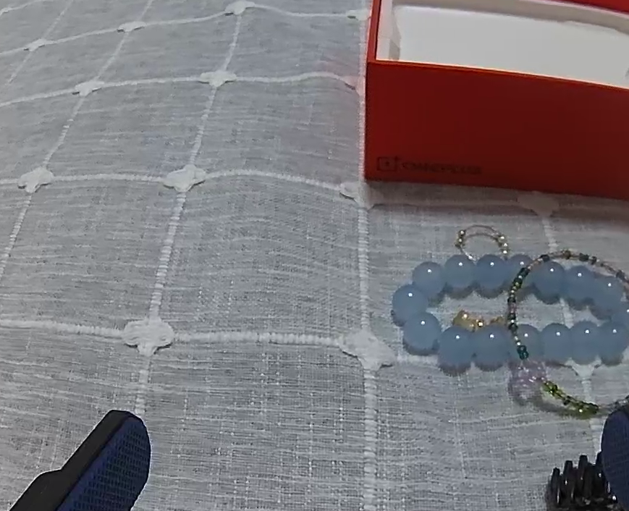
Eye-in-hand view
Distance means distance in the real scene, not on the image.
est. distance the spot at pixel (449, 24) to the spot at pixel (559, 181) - 8.4 cm
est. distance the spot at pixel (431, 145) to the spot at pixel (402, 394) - 9.4 cm
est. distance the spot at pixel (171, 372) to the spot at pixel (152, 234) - 5.8 cm
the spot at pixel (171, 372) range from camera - 16.3 cm
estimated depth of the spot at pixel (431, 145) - 19.4 cm
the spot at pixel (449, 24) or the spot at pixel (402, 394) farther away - The spot at pixel (449, 24)
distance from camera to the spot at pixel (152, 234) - 19.7 cm
